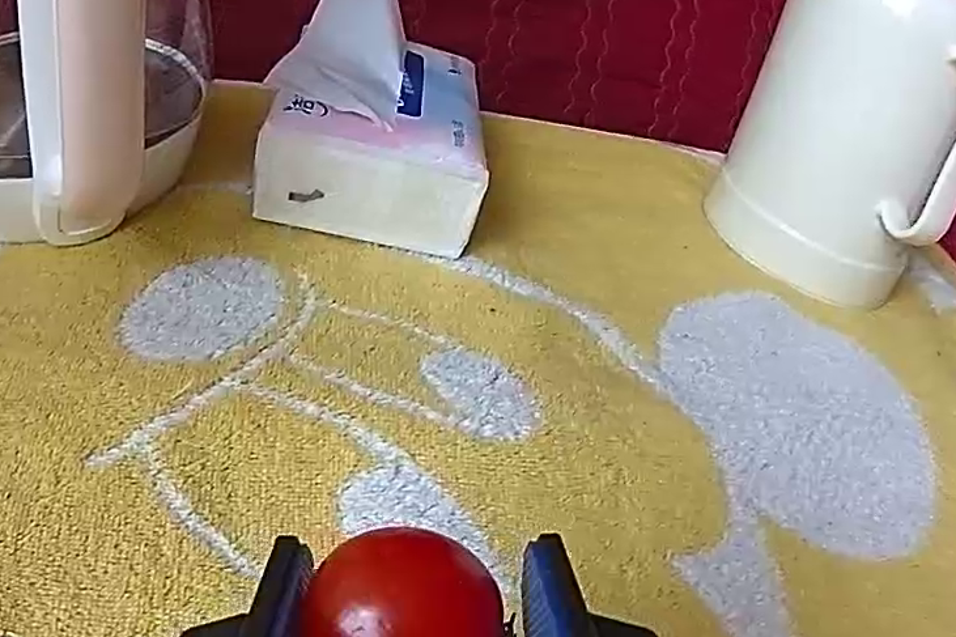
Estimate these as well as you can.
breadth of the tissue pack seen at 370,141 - 8.8 centimetres
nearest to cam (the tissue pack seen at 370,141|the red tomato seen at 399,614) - The red tomato
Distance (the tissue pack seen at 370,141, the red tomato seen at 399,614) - 23.7 centimetres
